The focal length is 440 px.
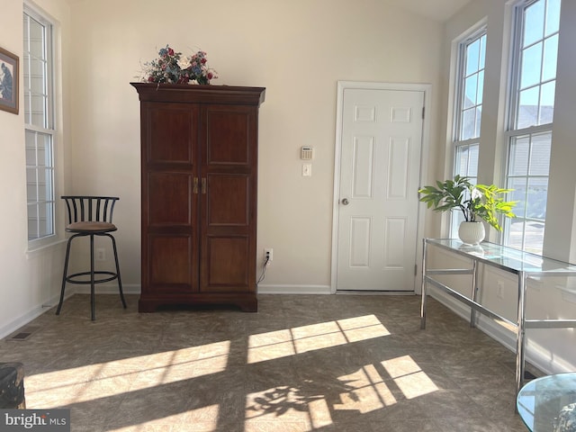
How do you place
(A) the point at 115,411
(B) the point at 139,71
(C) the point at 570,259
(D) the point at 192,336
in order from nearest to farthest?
(A) the point at 115,411 < (C) the point at 570,259 < (D) the point at 192,336 < (B) the point at 139,71

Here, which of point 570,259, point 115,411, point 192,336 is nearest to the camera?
point 115,411

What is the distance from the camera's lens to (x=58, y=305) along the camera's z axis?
3.86 metres

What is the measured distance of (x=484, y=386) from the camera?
254 cm

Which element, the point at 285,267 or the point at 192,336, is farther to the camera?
the point at 285,267

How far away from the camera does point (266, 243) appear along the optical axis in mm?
4477

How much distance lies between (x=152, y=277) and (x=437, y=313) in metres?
2.56

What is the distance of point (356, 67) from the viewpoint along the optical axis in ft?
14.4

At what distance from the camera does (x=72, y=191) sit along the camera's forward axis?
429 cm

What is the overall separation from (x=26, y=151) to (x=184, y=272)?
164 cm

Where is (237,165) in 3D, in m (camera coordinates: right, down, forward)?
(-0.44, -0.44, 3.76)

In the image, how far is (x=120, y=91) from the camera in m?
4.23

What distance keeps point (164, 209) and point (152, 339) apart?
3.68 feet

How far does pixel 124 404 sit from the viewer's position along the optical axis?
88.6 inches

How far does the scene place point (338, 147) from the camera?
4426 millimetres

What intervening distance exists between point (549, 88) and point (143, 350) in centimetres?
325

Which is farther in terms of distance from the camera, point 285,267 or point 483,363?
point 285,267

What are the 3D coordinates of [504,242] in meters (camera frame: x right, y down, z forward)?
(1.69, 0.21, 3.39)

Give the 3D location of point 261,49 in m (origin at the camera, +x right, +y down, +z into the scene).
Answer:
(-0.26, -1.65, 4.30)

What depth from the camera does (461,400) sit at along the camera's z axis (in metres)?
2.36

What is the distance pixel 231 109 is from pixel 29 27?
179cm

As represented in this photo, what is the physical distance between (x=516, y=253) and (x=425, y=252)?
70cm

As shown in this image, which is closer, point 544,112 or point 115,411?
point 115,411
